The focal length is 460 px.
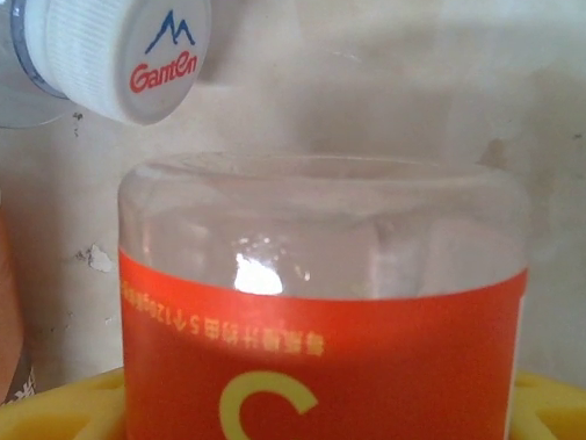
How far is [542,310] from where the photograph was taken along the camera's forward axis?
100 mm

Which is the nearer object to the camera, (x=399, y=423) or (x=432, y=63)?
(x=399, y=423)

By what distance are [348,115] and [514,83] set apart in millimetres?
37

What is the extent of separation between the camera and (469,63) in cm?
10.0

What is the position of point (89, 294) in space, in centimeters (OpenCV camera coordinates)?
(-5.4, 2.0, 12.4)

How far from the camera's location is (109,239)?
122 mm

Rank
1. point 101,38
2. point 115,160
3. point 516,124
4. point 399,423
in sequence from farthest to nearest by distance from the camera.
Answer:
point 115,160 → point 516,124 → point 101,38 → point 399,423

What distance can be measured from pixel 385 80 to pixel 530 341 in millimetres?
68

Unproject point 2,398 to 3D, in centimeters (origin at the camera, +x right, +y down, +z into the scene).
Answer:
(-6.2, 3.8, 10.0)

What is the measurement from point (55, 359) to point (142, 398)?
0.085 meters

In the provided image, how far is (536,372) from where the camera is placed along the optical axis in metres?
0.102

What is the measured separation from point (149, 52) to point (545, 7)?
84mm

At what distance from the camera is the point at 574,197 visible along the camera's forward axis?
0.320 ft

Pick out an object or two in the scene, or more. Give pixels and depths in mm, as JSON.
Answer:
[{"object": "white cap", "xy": [113, 31], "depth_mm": 74}, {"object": "orange-labelled bottle", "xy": [320, 367], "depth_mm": 47}]

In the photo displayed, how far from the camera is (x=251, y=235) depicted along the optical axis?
51 millimetres

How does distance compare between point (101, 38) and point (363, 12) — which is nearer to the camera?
point (101, 38)

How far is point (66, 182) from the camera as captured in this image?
0.123 metres

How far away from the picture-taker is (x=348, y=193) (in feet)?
0.174
